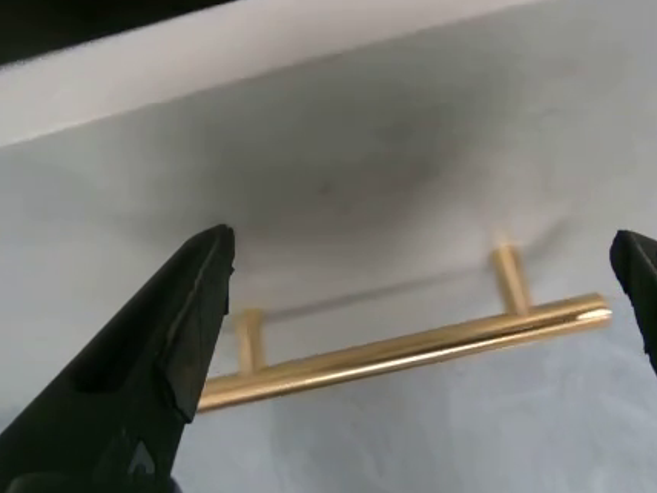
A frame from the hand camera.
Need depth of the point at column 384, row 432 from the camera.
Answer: Roughly 0.604 metres.
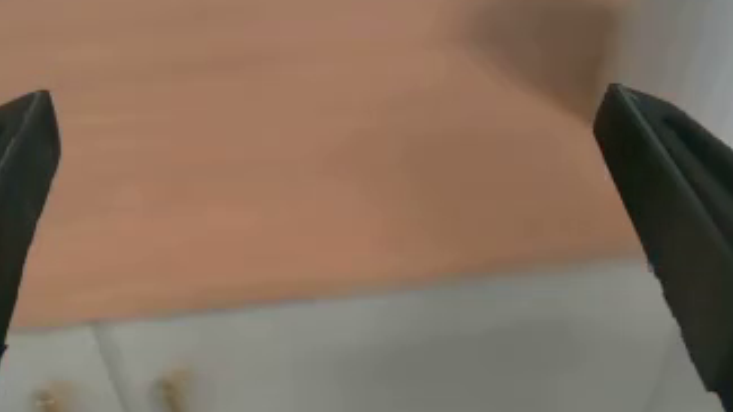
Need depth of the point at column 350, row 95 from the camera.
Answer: Roughly 0.589 metres.
